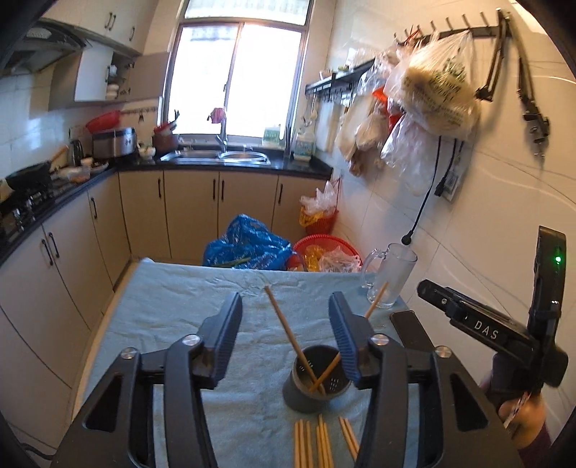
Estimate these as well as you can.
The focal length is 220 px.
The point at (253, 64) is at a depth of 141.8cm.
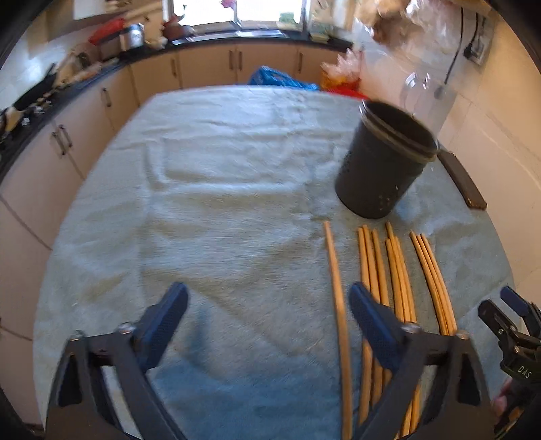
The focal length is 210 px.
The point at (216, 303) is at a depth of 14.6cm.
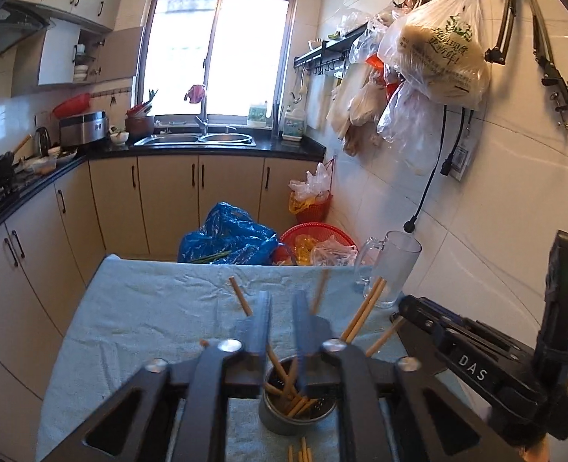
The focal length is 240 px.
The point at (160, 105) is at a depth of 151.9cm.
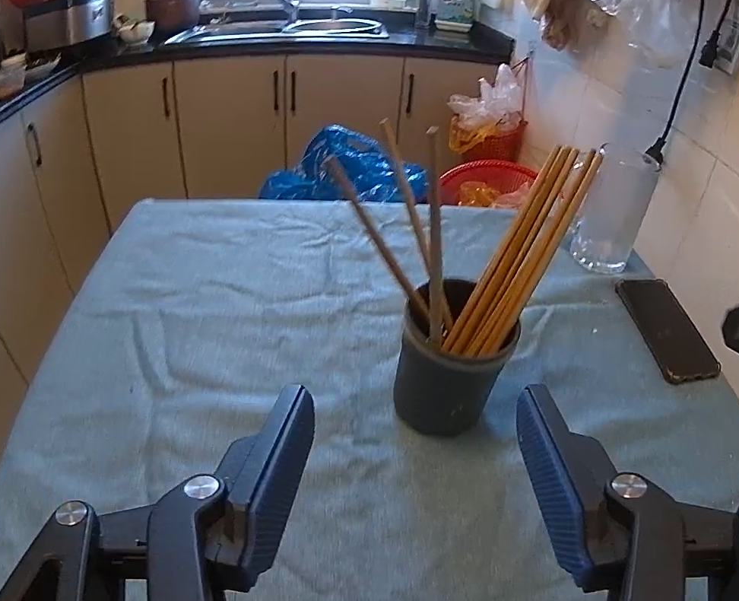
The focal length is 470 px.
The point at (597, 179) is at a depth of 49.9cm.
